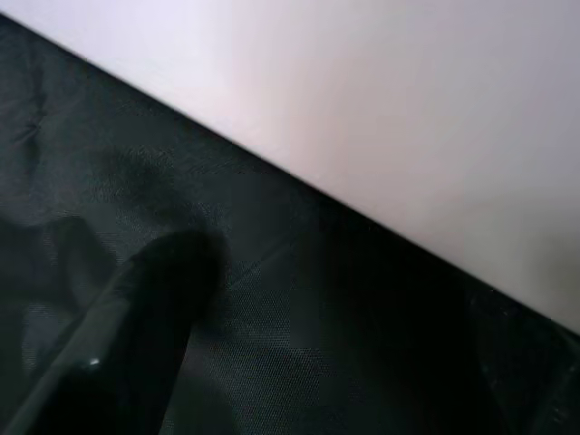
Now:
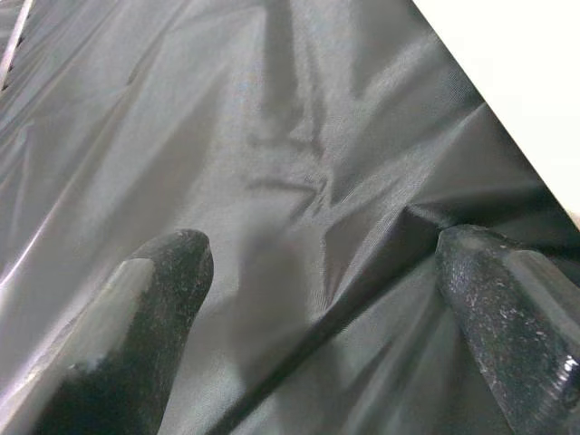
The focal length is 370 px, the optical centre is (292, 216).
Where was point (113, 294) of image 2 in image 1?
on the gripper
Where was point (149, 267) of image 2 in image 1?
on the gripper
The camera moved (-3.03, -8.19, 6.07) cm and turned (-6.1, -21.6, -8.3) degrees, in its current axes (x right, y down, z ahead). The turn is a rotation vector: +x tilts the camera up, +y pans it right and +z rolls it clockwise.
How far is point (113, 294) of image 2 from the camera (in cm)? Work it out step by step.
In image 1: it moves with the camera, so can't triangulate
Estimated depth ~ 6.4 cm
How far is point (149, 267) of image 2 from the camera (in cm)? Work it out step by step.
In image 1: it moves with the camera, so can't triangulate
Estimated depth ~ 7.0 cm
